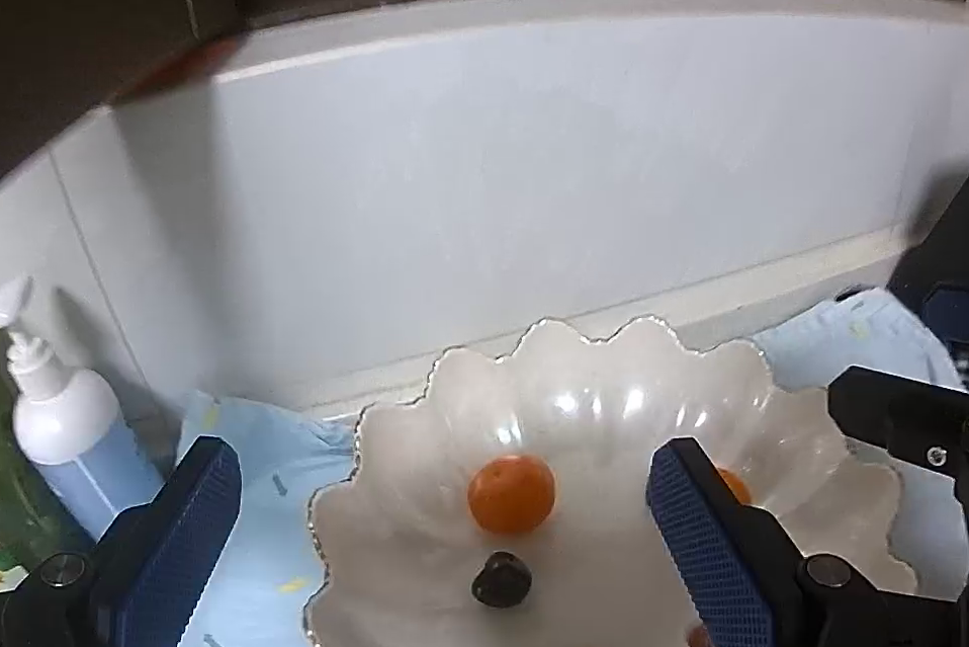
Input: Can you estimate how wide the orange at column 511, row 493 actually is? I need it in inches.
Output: 1.8 inches
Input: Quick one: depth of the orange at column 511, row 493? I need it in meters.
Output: 0.303 meters
